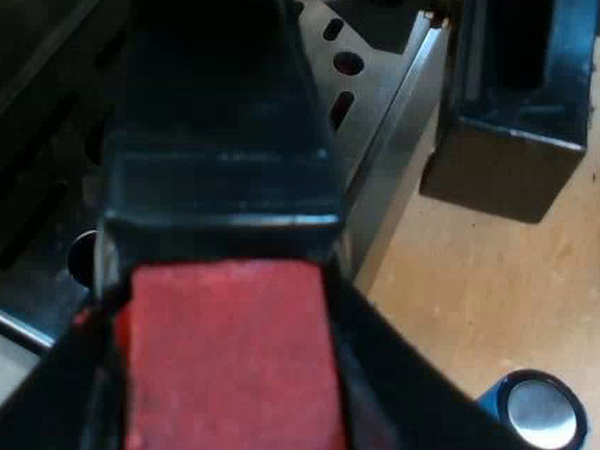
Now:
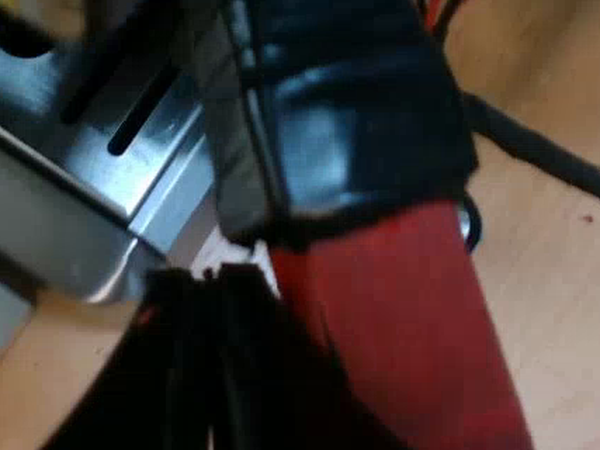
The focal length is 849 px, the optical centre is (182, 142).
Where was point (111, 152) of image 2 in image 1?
hidden
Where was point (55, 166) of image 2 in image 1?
hidden
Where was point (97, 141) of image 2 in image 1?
hidden
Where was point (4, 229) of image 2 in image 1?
out of view
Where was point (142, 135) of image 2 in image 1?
hidden
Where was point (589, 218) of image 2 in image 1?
out of view
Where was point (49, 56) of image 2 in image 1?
hidden
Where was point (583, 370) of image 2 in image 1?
out of view
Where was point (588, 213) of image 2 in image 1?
out of view
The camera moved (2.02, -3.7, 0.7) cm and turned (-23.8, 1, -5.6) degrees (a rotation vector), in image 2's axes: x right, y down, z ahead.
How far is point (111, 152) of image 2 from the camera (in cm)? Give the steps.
In image 1: hidden, so can't triangulate
Depth ≈ 22.8 cm
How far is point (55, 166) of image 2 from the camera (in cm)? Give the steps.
In image 1: hidden, so can't triangulate
Depth ≈ 22.5 cm
